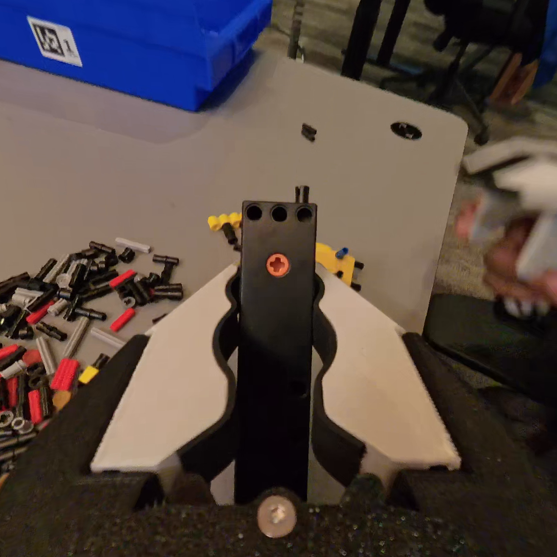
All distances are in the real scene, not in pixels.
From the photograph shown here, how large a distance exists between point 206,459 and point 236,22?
41.0 centimetres

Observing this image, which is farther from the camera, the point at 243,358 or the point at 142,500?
the point at 243,358

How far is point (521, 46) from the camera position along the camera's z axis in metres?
1.655

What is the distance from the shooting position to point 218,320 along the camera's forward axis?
0.098 m

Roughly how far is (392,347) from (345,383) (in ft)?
0.063

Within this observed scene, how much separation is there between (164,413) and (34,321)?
6.20 inches

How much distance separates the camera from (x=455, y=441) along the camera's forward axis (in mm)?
65

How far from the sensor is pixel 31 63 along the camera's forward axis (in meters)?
0.345

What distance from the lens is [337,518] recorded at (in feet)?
0.162

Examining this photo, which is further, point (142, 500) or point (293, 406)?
point (293, 406)

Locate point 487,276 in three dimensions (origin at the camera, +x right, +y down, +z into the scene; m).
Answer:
(0.148, 0.001, 0.241)

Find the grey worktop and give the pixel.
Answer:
(92, 165)

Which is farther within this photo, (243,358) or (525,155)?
(525,155)

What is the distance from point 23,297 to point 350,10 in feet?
11.867

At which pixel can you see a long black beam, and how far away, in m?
(276, 332), 0.108 m

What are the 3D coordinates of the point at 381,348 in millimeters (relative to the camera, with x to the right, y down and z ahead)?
(27, 19, 88)

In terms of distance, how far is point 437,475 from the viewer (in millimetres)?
59

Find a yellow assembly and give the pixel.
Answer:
(334,260)

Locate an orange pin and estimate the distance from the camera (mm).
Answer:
(278, 265), 110 mm

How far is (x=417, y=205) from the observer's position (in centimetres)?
30.0

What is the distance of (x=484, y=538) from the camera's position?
50mm
